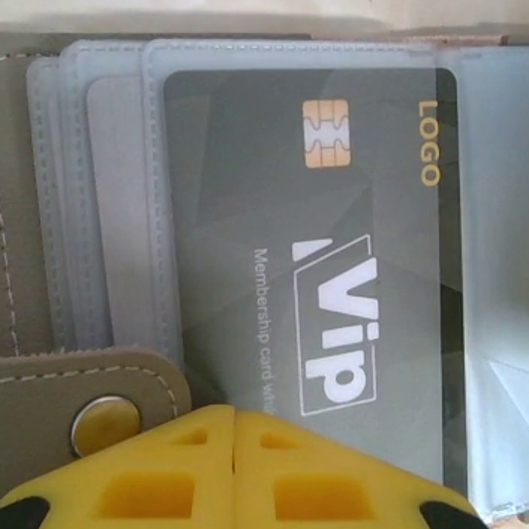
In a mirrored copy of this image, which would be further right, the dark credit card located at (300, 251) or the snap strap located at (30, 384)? the snap strap
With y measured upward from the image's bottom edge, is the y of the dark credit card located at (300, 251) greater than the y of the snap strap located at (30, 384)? yes
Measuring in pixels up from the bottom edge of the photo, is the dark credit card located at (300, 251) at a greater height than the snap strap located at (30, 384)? yes
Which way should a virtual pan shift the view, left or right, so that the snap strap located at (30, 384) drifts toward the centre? left
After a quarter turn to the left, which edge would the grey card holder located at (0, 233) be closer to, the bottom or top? bottom
